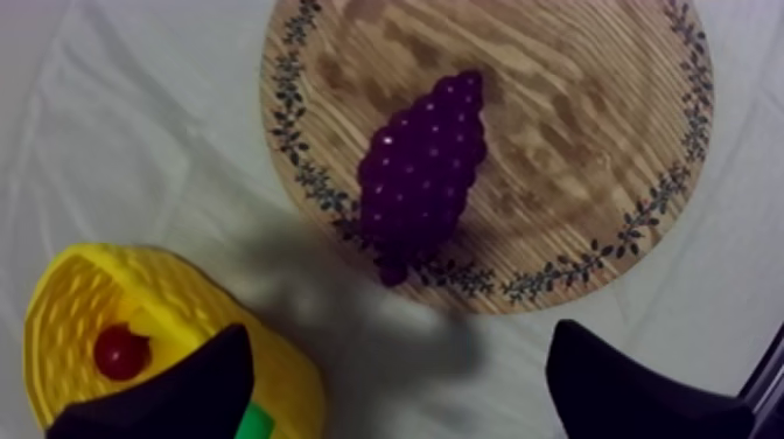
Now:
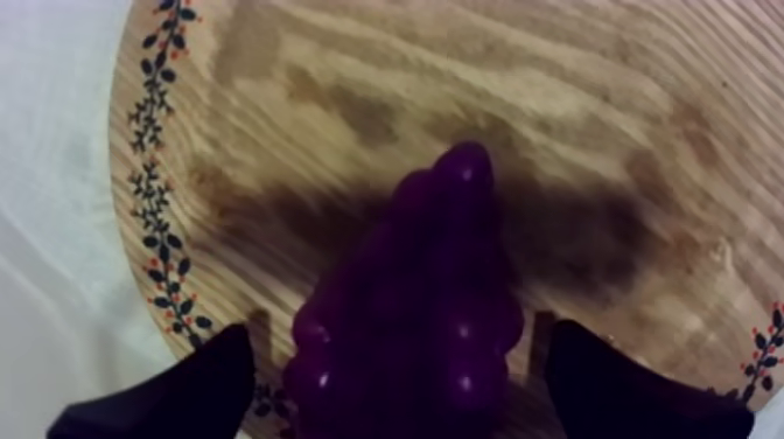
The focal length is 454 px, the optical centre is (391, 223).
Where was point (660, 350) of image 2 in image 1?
[564, 208]
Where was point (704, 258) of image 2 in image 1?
[592, 160]
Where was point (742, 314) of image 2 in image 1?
[616, 198]
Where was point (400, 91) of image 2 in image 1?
[444, 44]
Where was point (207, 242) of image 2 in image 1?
[319, 100]
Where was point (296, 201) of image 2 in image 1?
[378, 87]
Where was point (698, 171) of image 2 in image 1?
[592, 112]
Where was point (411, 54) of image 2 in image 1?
[452, 27]
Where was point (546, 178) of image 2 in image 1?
[508, 98]
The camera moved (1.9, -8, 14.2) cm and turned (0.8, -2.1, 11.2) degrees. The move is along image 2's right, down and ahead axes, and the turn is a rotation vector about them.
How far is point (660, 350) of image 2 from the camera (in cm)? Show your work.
In image 1: (564, 208)
Lens distortion: too large to triangulate
Depth by eye ≈ 15.0 cm
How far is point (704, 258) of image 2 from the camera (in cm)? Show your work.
In image 1: (592, 160)
Lens distortion: too large to triangulate
Depth by eye ≈ 14.1 cm
